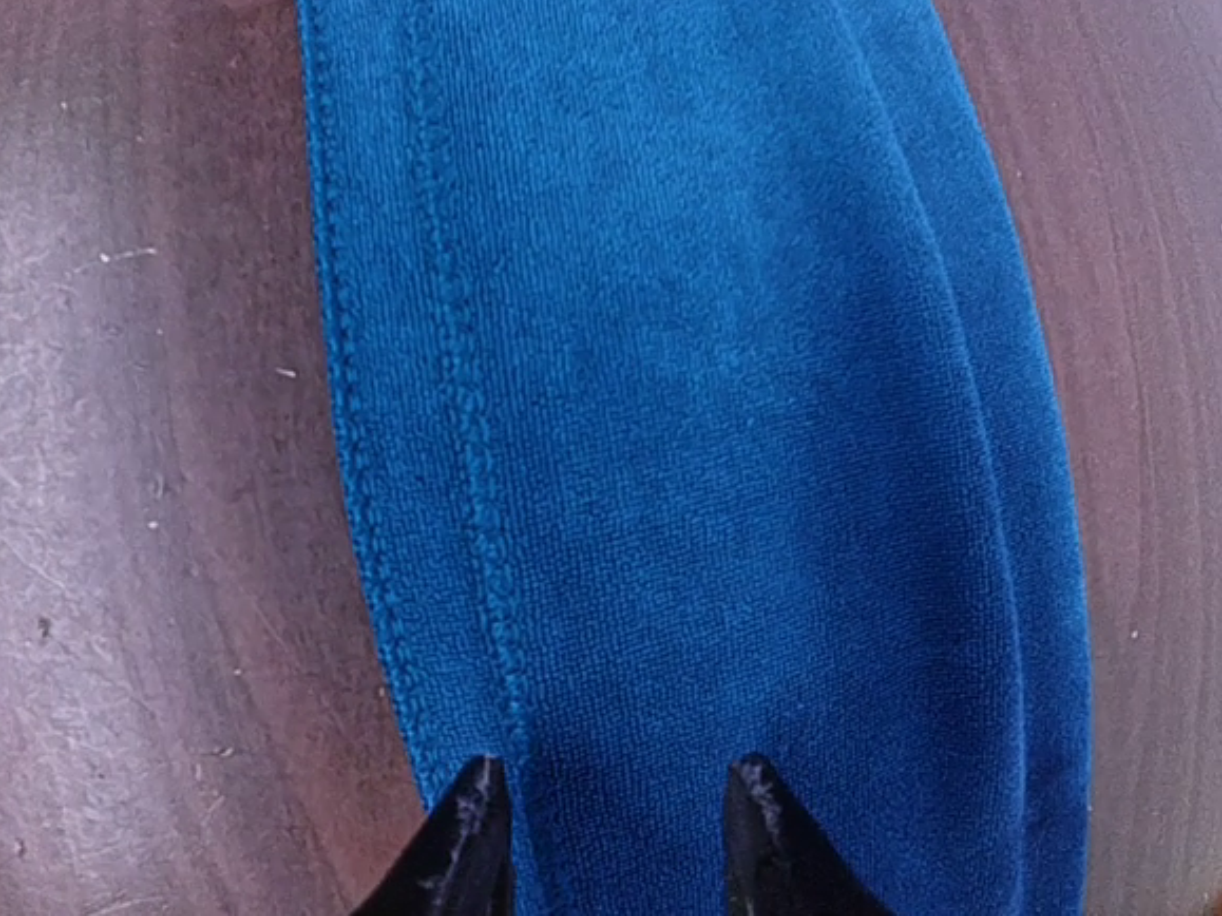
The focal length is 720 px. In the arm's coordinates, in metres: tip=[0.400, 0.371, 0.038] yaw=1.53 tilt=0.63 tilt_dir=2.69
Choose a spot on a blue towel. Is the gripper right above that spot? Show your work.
Blue towel: pixel (703, 456)
Going straight down, the gripper lands at: (587, 750)
Offset right in the picture ≈ 0.020 m
Offset up in the picture ≈ 0.050 m
Picture right, in the arm's axes = (cos(yaw), sin(yaw)) = (cos(1.53), sin(1.53)) = (0.041, 0.999)
Picture up, in the arm's axes = (-sin(yaw), cos(yaw)) = (-0.999, 0.041)
Move = offset right × picture right + offset up × picture up = 0.020 × (0.041, 0.999) + 0.050 × (-0.999, 0.041) = (-0.049, 0.022) m
New position = tip + move = (0.400, 0.371) + (-0.049, 0.022) = (0.351, 0.393) m
Distance to move = √((-0.049)² + 0.022²) = 0.054 m
Lined up (within 0.02 m)? 0.054 ≥ 0.02, so no
